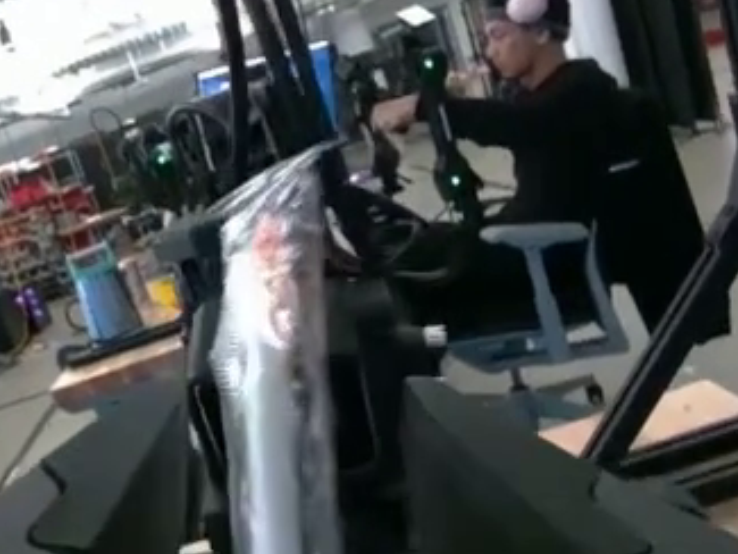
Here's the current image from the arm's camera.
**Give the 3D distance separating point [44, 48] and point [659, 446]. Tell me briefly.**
~5.48 m

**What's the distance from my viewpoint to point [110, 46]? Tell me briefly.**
That's 5.22 m.

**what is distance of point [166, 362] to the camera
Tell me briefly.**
Close to 1.63 m.

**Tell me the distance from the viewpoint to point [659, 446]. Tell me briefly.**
Roughly 0.68 m.

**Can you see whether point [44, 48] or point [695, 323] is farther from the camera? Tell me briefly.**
Point [44, 48], I'd say.

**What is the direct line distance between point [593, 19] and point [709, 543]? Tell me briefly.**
Straight line: 5.26 m.

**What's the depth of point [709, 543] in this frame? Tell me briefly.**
About 0.07 m.

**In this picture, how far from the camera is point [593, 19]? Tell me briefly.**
The depth is 4.89 m.

